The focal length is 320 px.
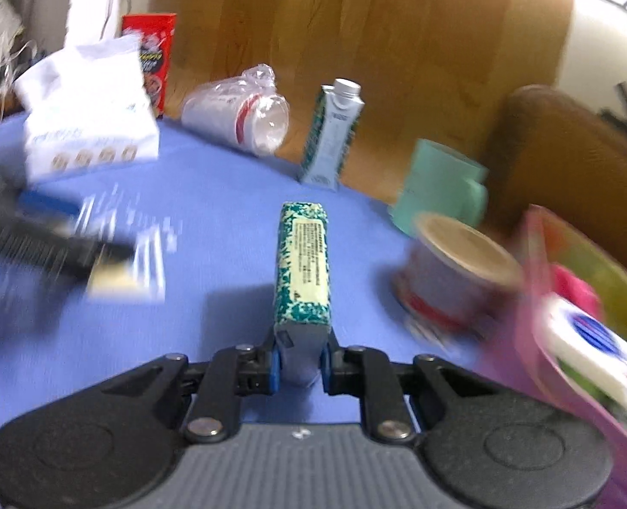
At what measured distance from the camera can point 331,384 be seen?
0.092 m

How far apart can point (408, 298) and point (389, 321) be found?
27 millimetres

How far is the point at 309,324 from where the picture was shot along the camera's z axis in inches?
3.61

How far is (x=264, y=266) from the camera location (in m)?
0.222

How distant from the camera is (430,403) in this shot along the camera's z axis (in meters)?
0.070

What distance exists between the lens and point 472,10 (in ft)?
0.920

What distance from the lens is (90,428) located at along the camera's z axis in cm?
4.6

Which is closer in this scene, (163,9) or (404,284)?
(404,284)

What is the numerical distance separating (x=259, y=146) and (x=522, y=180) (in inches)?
13.34

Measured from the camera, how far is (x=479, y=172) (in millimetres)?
291

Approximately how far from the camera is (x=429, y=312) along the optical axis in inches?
8.30

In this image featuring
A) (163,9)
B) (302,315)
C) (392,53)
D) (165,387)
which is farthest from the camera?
(163,9)

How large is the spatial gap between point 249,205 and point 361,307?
0.471 ft

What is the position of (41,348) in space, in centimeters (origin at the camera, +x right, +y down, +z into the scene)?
(-14.2, 4.9, 11.7)

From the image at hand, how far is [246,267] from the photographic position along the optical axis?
216mm

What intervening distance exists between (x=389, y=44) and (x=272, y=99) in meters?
0.178

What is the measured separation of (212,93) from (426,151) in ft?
1.002

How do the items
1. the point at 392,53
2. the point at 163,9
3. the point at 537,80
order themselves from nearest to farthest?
the point at 537,80 → the point at 392,53 → the point at 163,9

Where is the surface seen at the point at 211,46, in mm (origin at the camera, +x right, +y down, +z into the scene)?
(-180, -376, 469)

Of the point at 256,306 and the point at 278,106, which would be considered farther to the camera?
the point at 278,106

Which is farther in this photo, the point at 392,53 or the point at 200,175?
the point at 392,53

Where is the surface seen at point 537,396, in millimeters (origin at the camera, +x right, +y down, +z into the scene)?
(100, 62, 105)

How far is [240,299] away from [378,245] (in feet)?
0.478
